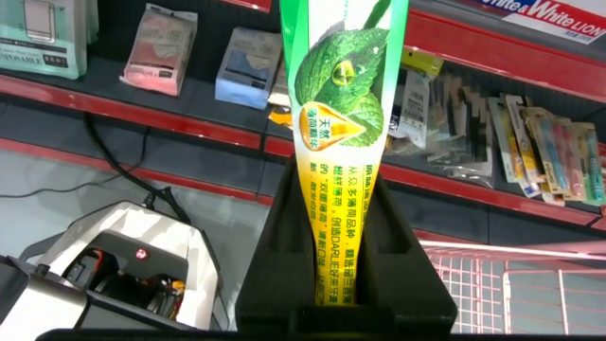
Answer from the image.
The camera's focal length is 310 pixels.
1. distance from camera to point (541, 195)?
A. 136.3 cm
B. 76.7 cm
B. 76.7 cm
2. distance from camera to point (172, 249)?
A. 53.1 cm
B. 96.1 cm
B. 96.1 cm
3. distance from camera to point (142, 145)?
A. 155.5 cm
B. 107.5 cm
B. 107.5 cm
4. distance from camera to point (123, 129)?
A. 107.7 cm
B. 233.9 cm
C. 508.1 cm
A. 107.7 cm
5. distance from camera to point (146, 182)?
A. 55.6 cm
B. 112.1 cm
B. 112.1 cm
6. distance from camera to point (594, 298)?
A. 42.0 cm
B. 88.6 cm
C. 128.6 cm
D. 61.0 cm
C. 128.6 cm
